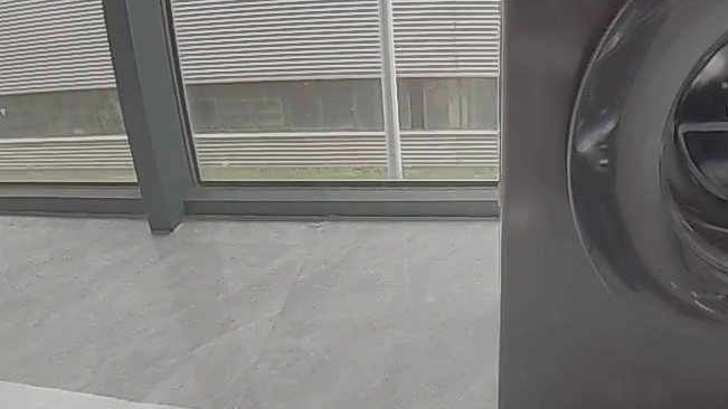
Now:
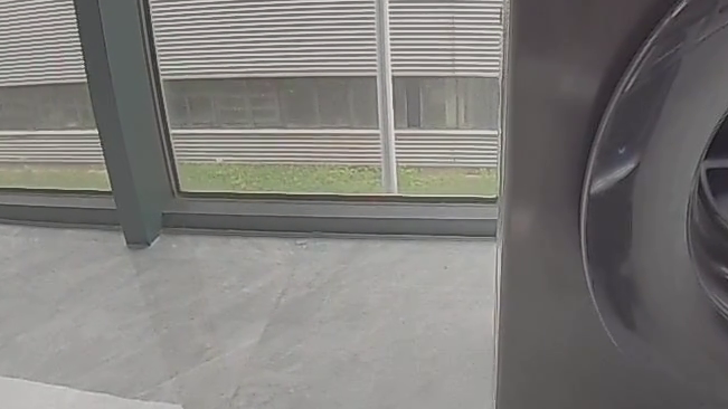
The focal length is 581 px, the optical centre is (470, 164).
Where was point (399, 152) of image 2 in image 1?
[404, 149]
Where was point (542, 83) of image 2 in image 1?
[534, 63]
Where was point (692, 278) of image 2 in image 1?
[671, 231]
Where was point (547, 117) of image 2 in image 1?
[539, 97]
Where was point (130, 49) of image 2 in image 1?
[154, 47]
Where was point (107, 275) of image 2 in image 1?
[133, 258]
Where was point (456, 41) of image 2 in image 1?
[457, 41]
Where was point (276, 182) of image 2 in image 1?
[291, 169]
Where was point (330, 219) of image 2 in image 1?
[343, 203]
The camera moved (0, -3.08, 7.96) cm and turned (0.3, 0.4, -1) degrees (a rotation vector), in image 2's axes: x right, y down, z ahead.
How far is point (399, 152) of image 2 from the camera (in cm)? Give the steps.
Same point in image 1: (404, 149)
Lens distortion: small
Corrected for the turn = (404, 149) rotated by (-0.3, -0.4, 1) degrees = (400, 151)
Disparity in x = 400 - 399 = 1 px, too small to triangulate
Estimated depth ≈ 128.5 cm
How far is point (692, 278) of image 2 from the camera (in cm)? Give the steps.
Same point in image 1: (671, 231)
Lens distortion: too large to triangulate
Estimated depth ≈ 47.3 cm
